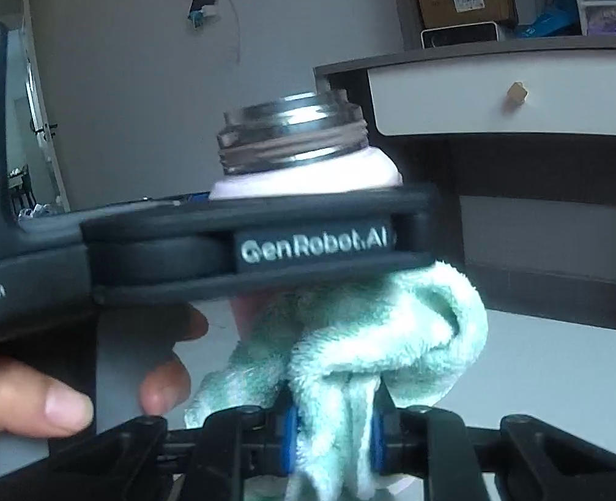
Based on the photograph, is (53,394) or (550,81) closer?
(53,394)

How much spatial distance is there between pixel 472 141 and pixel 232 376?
1332 millimetres

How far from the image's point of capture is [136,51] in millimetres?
2218

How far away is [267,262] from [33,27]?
412.1 cm

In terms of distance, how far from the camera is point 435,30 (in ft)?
3.577

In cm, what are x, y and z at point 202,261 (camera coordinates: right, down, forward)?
(-2.3, 0.2, 9.9)

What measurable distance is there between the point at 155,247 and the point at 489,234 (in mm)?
1424

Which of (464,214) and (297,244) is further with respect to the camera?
(464,214)

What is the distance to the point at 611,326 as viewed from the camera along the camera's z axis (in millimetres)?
1177

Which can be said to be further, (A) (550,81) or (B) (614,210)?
(B) (614,210)

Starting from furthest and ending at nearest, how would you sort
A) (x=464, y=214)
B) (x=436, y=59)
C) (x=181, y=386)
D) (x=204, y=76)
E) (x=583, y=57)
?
(x=204, y=76) > (x=464, y=214) > (x=436, y=59) > (x=583, y=57) > (x=181, y=386)

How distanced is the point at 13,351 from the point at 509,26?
1.233 metres

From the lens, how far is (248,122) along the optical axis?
0.162 meters

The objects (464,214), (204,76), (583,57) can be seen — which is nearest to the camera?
(583,57)

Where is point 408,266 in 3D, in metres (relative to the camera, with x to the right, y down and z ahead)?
(0.026, 0.004, 0.114)

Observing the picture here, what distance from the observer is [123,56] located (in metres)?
2.301

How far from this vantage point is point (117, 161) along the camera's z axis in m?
2.718

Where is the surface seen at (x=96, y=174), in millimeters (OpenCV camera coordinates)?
(-1512, -561, 2978)

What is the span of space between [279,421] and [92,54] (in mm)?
3071

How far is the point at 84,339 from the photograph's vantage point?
0.430ft

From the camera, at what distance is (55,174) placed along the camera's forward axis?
10.666 feet

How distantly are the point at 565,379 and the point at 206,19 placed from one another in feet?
6.721

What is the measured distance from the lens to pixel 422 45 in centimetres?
112.9
